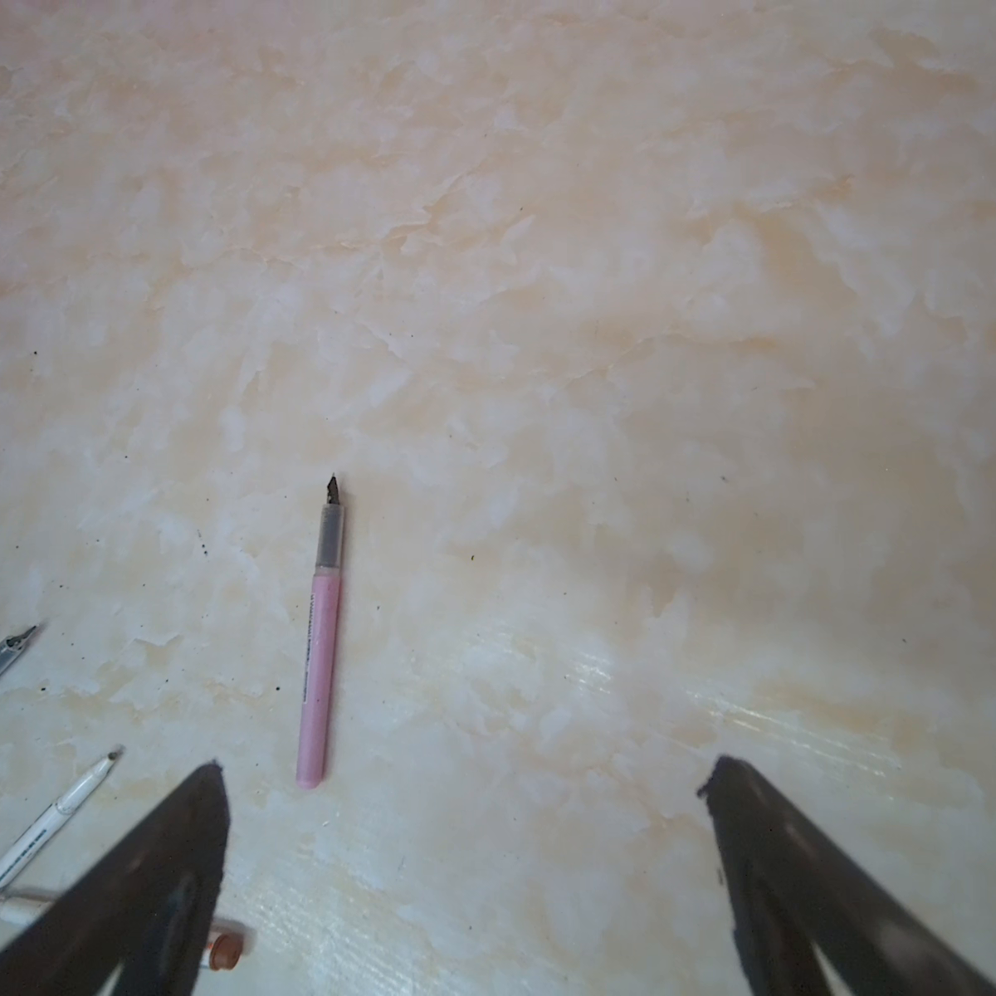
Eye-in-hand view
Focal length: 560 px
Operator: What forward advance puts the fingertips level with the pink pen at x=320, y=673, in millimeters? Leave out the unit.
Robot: 114
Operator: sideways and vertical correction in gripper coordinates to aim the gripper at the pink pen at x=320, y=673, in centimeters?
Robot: left: 6.0, then down: 8.9
